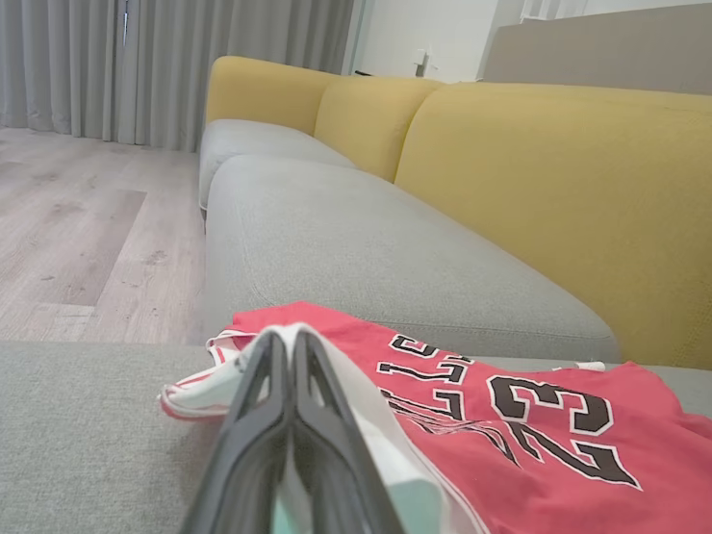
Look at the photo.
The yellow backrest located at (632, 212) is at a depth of 0.792 meters.
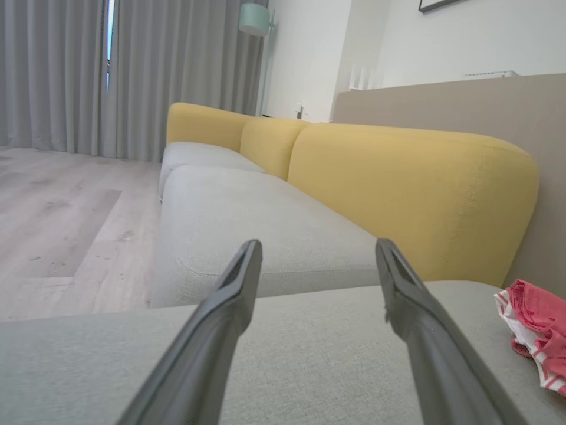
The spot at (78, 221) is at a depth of 1.459 meters.
